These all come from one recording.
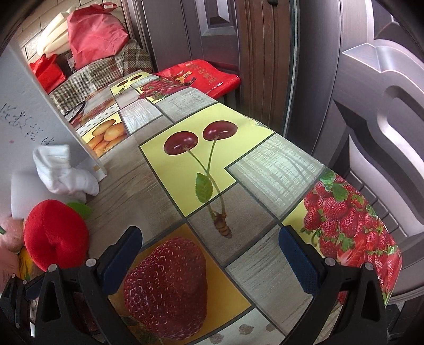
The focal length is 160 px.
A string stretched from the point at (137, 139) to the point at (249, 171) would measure 0.149m.
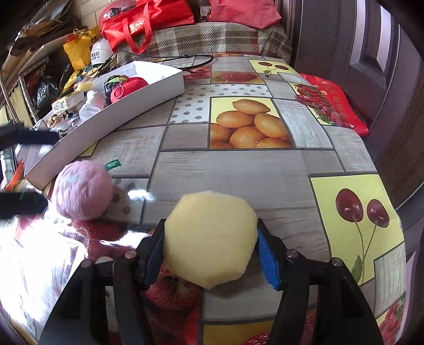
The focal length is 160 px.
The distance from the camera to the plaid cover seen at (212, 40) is 0.452m.
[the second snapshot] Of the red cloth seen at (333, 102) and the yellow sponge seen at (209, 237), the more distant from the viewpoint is the red cloth.
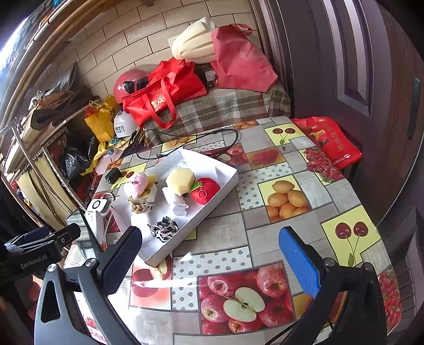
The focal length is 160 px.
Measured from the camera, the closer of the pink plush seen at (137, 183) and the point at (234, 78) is the pink plush seen at (137, 183).
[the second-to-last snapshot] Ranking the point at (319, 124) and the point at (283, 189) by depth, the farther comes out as the point at (319, 124).
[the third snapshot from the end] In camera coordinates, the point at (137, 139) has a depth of 0.197m.
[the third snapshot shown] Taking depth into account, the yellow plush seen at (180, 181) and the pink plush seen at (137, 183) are 0.113m apart.
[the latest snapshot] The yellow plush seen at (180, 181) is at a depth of 0.365m.
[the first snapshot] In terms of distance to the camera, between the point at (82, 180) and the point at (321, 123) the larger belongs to the point at (321, 123).
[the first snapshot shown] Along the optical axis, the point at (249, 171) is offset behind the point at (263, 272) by 0.048m.
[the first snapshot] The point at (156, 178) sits 0.153m from the camera.
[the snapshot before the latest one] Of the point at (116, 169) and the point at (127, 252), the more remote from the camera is the point at (116, 169).
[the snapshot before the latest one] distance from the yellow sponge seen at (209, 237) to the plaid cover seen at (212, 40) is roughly 0.669m
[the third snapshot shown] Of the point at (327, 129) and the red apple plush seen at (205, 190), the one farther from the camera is the point at (327, 129).
